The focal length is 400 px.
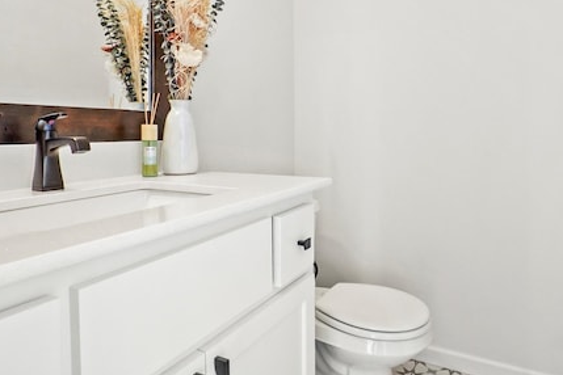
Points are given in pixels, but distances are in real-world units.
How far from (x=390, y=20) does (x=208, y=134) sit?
0.97 metres

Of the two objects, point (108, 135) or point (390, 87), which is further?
point (390, 87)

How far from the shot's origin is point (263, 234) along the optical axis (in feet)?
2.78

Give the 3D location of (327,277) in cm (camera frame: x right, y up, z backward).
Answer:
(24, -45, -205)

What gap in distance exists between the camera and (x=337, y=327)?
1.34 meters

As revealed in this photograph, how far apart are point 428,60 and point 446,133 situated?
324 mm

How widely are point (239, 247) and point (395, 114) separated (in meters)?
1.24

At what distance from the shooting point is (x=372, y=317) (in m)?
1.35

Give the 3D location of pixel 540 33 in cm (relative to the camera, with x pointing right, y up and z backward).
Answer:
(100, 59, -144)

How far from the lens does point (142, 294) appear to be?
1.88 ft

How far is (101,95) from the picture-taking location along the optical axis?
1.12 meters

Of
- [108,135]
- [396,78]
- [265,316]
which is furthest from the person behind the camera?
[396,78]

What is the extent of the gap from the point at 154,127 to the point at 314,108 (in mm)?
1000

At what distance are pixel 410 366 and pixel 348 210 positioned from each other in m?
0.74

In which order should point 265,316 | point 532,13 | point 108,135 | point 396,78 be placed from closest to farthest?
1. point 265,316
2. point 108,135
3. point 532,13
4. point 396,78

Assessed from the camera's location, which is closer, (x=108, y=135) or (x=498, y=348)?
(x=108, y=135)

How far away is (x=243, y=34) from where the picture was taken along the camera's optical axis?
1662mm

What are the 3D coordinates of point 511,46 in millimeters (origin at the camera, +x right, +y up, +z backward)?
(913, 560, -1495)

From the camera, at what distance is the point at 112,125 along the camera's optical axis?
114 centimetres

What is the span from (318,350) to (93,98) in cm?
111

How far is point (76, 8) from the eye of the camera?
3.36 ft

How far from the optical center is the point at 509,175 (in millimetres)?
1562

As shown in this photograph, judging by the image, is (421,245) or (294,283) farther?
(421,245)
